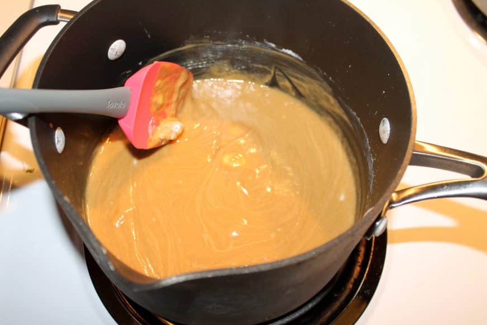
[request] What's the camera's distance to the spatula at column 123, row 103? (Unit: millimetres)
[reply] Roughly 447 mm.
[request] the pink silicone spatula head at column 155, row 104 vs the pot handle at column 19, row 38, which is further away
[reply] The pink silicone spatula head is more distant.
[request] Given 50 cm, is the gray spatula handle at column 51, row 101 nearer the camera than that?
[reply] yes
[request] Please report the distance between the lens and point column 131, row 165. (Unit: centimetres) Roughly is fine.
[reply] Point column 131, row 165 sits about 50 cm away.
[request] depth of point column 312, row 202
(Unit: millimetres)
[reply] It's about 475 mm away.
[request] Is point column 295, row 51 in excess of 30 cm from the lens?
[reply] yes
